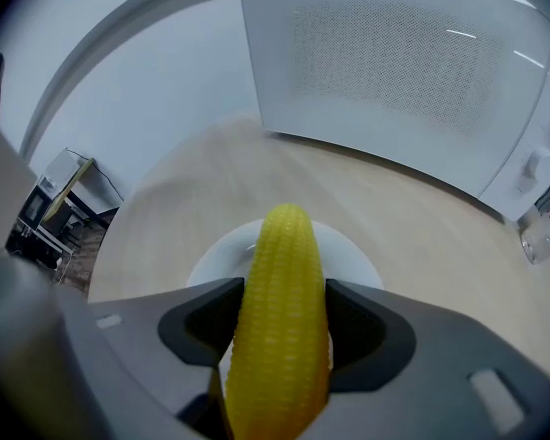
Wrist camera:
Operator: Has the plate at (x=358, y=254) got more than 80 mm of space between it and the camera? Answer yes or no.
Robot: Yes.
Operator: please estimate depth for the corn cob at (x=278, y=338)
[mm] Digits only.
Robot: 64
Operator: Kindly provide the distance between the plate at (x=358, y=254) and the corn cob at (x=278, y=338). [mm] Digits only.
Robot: 87
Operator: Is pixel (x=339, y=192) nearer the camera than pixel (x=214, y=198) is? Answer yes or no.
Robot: Yes.
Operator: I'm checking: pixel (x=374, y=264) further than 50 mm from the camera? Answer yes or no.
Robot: Yes.
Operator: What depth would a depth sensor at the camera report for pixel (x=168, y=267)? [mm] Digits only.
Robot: 143
